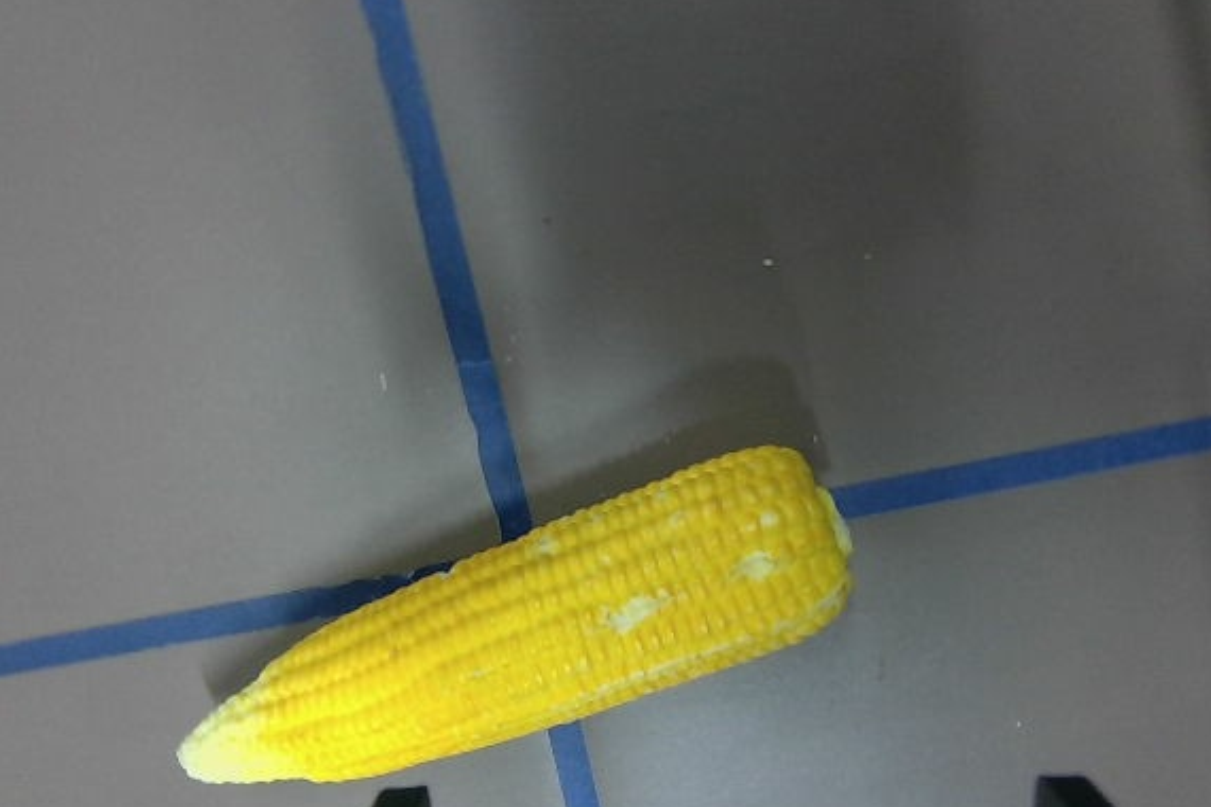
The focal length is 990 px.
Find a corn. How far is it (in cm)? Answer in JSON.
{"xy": [708, 568], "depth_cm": 23.3}
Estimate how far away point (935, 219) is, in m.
0.257
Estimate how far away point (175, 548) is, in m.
0.277
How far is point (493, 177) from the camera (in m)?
0.252
